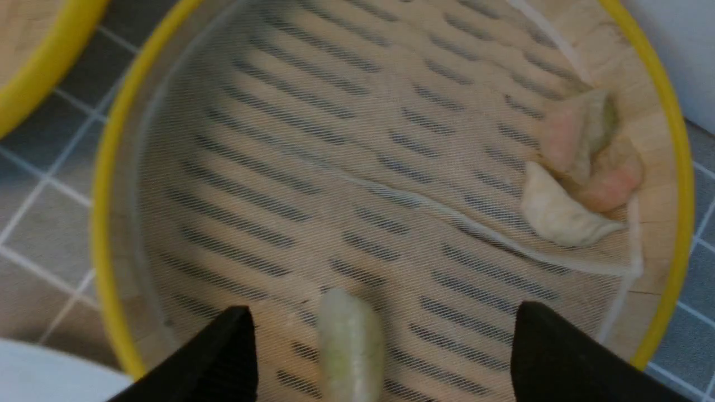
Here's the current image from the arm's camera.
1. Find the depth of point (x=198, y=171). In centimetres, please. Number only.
25.6
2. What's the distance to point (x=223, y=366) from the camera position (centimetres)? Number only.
9.4
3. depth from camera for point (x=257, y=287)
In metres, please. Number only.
0.255
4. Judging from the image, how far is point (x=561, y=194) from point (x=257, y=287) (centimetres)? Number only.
16.8
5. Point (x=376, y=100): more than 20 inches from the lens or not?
no
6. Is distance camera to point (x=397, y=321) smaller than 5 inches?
no
